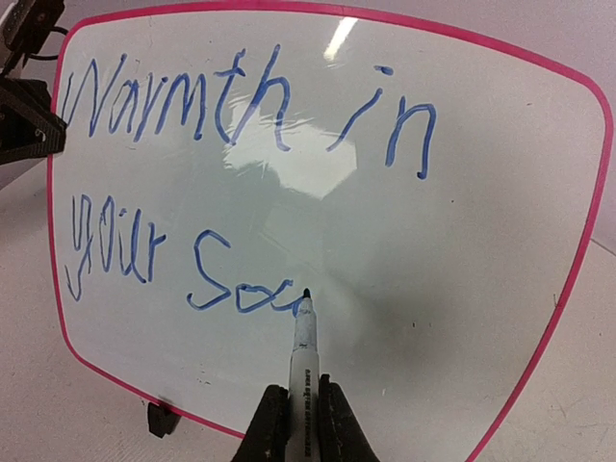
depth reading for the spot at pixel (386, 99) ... 13.8 centimetres
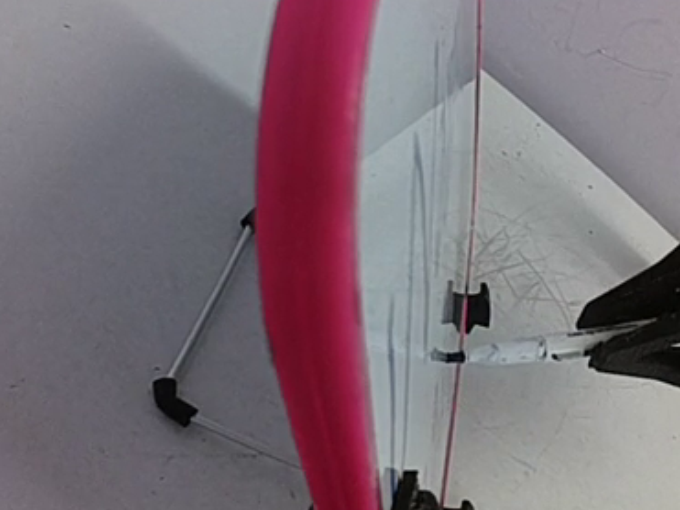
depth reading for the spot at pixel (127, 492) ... 25.0 centimetres
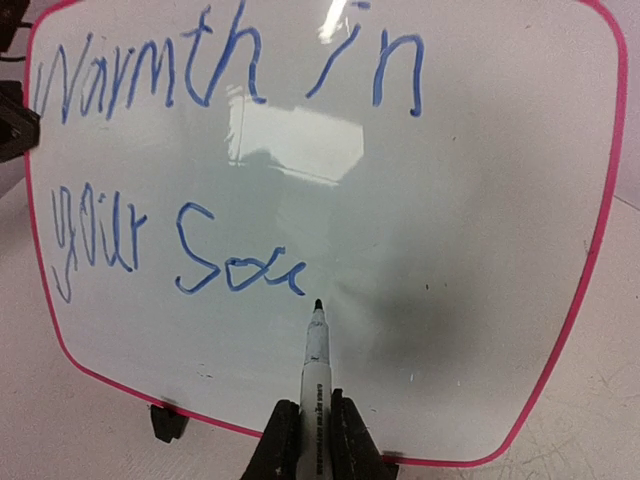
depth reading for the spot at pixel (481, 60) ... 11.4 centimetres
